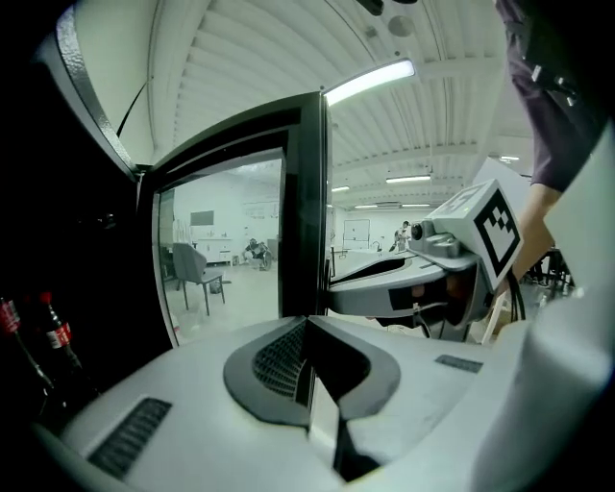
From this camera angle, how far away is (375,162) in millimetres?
3141

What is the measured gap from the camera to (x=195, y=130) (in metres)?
1.98

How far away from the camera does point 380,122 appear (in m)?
1.92

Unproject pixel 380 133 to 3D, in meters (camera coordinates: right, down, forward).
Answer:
(1.419, -2.193, 2.214)

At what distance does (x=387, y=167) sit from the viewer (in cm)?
355.7

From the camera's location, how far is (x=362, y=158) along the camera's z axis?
3261mm

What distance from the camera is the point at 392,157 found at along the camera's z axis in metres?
2.84

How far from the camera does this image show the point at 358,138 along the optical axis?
8.236ft

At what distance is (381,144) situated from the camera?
2.57 metres

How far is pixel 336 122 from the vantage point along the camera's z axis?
2099 millimetres
